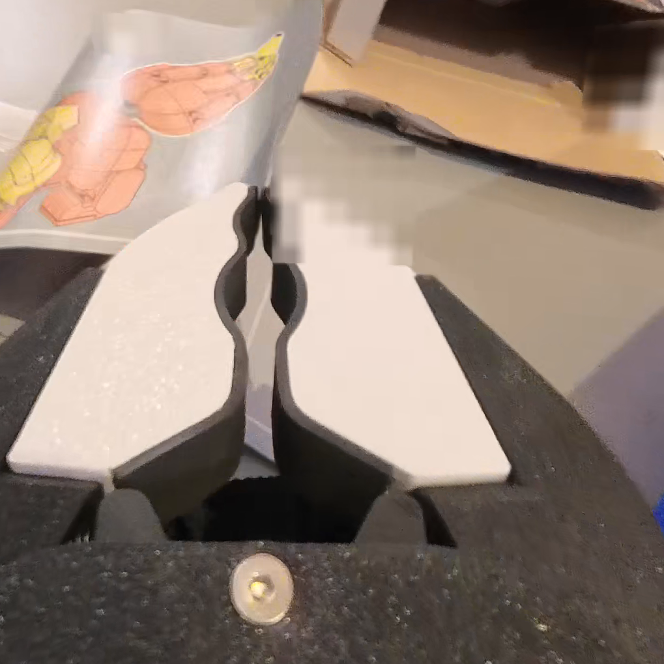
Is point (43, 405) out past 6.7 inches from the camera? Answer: no
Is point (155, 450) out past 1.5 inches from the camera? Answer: yes
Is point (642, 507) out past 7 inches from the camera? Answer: no
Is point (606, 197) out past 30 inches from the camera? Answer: no
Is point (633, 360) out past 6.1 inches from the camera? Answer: yes
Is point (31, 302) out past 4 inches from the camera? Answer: yes
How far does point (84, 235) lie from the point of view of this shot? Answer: approx. 5.2 inches
